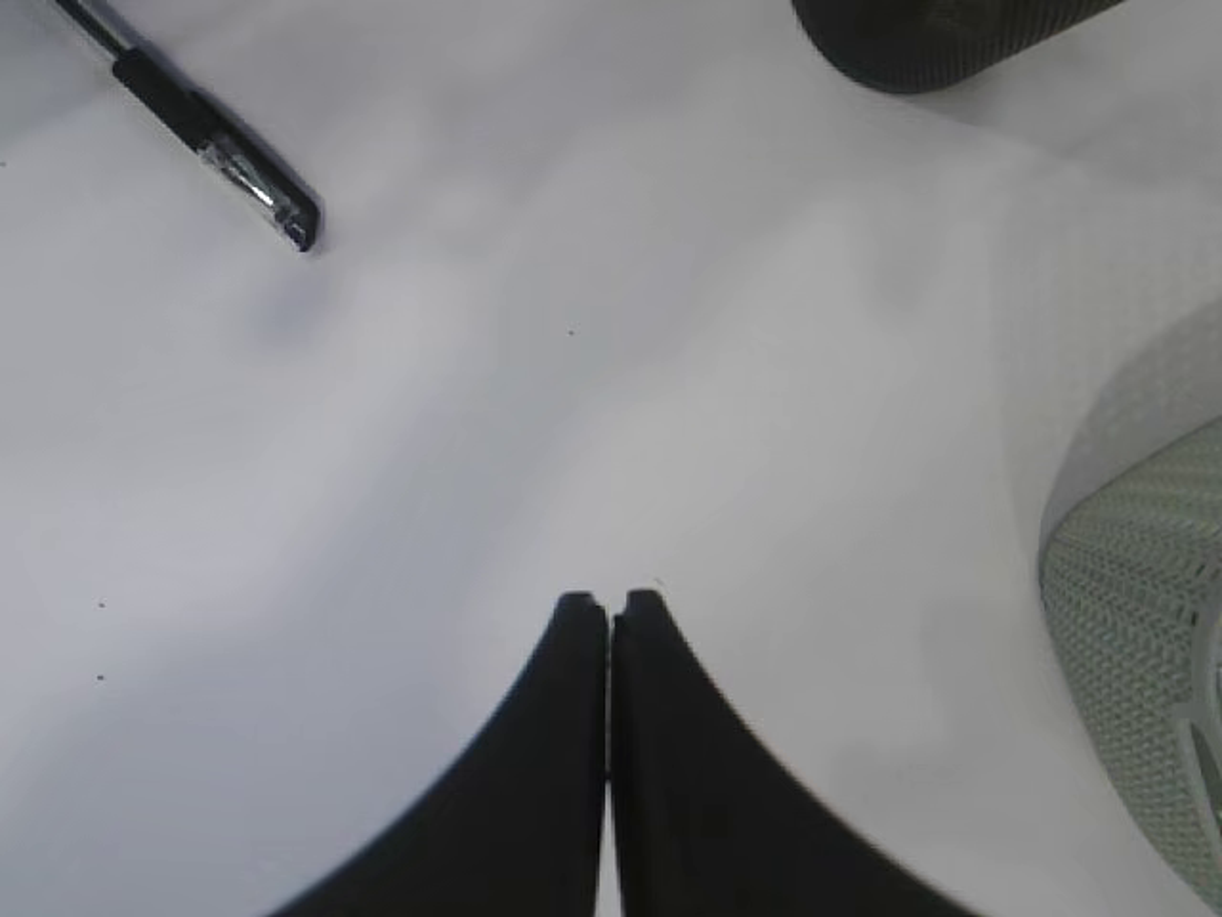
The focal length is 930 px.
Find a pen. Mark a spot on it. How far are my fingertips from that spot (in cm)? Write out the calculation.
Where the fingertips would meet: pixel (606, 619), depth: about 12.1 cm
Pen: pixel (210, 151), depth: about 26.3 cm
Forward = object depth - fingertip depth = 26.3 - 12.1 = 14.2 cm
Right of the fingertips: about -11.2 cm
Down from the fingertips: about -10.1 cm
Total distance = sqrt(forward^2 + right^2 + down^2) = sqrt(14.2^2 + (-11.2)^2 + (-10.1)^2) = 20.7 cm
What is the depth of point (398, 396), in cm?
28.3
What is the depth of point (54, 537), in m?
0.272
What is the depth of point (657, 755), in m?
0.080
